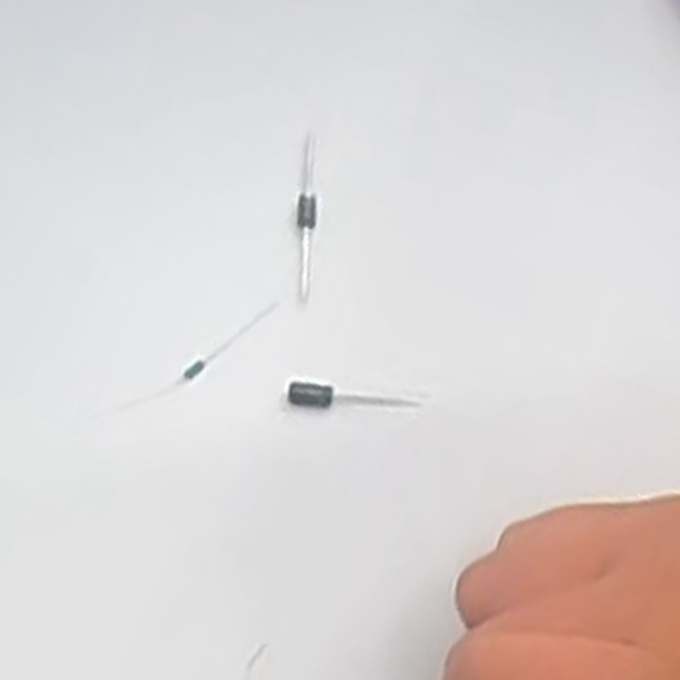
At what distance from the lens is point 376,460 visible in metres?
0.327

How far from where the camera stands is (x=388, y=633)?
30.4 cm

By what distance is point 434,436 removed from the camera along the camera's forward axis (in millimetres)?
333

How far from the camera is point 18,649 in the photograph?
0.305 metres

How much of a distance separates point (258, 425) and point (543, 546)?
83 millimetres

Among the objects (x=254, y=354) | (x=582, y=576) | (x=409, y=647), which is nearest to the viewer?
(x=582, y=576)

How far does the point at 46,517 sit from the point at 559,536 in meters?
0.124

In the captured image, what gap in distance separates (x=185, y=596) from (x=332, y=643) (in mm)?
36

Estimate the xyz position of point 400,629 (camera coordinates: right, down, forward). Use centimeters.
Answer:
(1.4, 6.6, 30.4)

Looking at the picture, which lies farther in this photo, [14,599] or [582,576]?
[14,599]

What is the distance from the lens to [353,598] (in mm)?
308

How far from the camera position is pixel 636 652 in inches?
9.57

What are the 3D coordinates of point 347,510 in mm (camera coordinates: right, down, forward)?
(2, 41, 320)

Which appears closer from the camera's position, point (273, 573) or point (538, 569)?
point (538, 569)

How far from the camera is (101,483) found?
0.323 m

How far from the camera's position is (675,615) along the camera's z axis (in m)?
0.248

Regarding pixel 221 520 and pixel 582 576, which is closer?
pixel 582 576

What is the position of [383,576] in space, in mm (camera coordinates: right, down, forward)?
(10, 56, 312)

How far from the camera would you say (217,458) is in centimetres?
32.4

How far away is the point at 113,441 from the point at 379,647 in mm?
83

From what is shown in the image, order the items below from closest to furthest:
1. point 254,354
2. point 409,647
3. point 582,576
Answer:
1. point 582,576
2. point 409,647
3. point 254,354

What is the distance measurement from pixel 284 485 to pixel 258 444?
0.013 m
